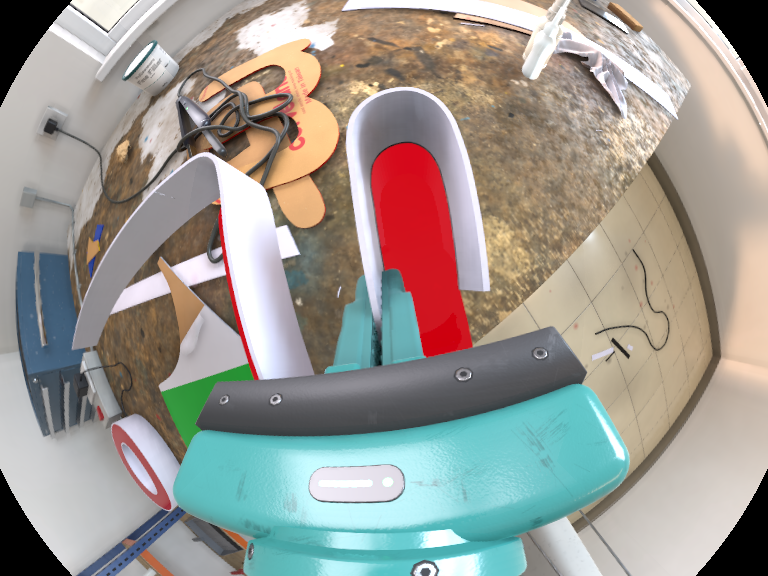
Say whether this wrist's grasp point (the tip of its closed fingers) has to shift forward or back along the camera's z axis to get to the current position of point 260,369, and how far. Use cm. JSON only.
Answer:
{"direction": "back", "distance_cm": 3.5}

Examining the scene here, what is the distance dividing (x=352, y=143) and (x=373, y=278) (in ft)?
0.224

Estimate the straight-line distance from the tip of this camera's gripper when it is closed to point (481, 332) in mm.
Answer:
139

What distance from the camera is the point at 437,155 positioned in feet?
0.504

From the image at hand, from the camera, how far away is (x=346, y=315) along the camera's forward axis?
0.114 meters

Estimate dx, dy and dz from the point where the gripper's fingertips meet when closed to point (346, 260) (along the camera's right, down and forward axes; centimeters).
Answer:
(-3.6, -2.6, 10.1)

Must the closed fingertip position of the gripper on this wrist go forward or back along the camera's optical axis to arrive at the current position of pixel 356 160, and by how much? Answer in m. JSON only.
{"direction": "back", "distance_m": 0.033}

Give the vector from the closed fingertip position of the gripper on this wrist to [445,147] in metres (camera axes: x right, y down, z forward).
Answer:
(0.037, -0.081, -0.022)

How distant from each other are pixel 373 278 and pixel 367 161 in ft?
0.290

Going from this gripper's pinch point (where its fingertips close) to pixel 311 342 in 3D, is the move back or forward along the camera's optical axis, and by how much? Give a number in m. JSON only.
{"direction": "forward", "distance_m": 0.105}

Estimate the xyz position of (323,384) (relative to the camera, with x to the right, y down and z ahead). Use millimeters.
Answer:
(-16, 26, 64)

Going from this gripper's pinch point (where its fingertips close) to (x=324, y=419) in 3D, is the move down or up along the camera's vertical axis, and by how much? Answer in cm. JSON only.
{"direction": "down", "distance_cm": 3.2}

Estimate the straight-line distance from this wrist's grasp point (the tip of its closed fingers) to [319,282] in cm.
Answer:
12.2

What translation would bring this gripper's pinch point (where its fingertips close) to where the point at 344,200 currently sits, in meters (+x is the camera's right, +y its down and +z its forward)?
(-0.040, -0.090, 0.101)

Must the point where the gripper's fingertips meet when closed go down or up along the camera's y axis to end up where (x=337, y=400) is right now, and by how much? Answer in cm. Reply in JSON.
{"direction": "down", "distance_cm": 2.9}

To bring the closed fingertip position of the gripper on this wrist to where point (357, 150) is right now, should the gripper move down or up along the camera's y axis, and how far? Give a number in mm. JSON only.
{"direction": "up", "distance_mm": 73}

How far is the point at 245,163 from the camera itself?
26.5 cm

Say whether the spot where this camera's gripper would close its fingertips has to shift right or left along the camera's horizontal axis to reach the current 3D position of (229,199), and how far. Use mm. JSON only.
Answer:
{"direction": "left", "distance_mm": 89}

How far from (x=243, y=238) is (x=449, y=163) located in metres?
0.128

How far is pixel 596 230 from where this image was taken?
908 mm
